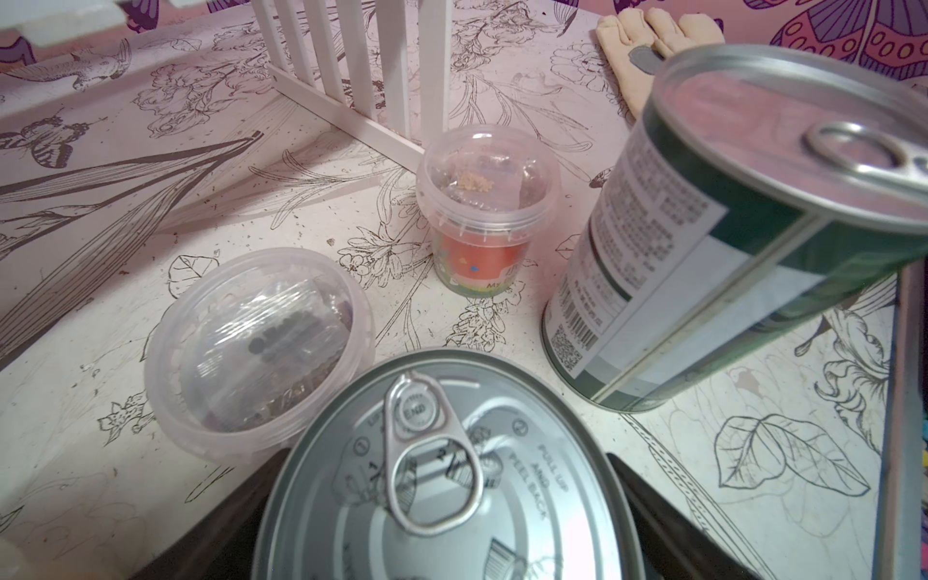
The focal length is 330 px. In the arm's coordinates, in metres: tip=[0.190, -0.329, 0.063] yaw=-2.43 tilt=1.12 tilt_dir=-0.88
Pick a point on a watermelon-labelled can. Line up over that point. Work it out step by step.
Watermelon-labelled can: pixel (487, 176)
Where the gripper would land: (449, 468)
Offset right in the picture: about 0.018 m
Offset up in the picture: about 0.115 m
Picture right, in the arm's axes = (cos(yaw), sin(yaw)) = (cos(-2.43), sin(-2.43)) = (-0.757, -0.653)
Picture up, in the arm's axes = (-sin(yaw), cos(yaw)) = (0.653, -0.757)
Move = offset right * picture right + offset up * picture up = 0.018 * (-0.757, -0.653) + 0.115 * (0.653, -0.757) = (0.061, -0.099) m
Goal = tip + move = (0.190, -0.329) + (0.061, -0.099) = (0.251, -0.428) m
Length of the move = sqrt(0.061^2 + (-0.099)^2) = 0.116 m
Lined up already (within 0.02 m)? 0.116 >= 0.02, so no
